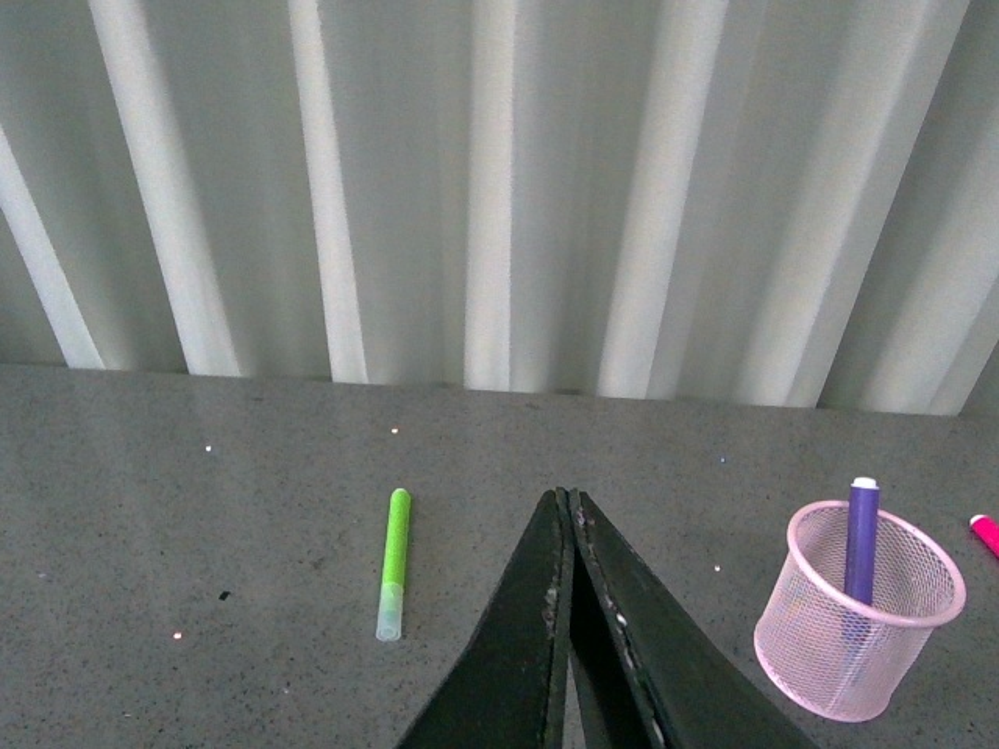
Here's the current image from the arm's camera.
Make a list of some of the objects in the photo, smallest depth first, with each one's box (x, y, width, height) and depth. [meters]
1. pink mesh cup: [754, 501, 212, 221], 0.340 m
2. purple marker: [844, 477, 35, 128], 0.363 m
3. green marker: [376, 488, 35, 153], 0.406 m

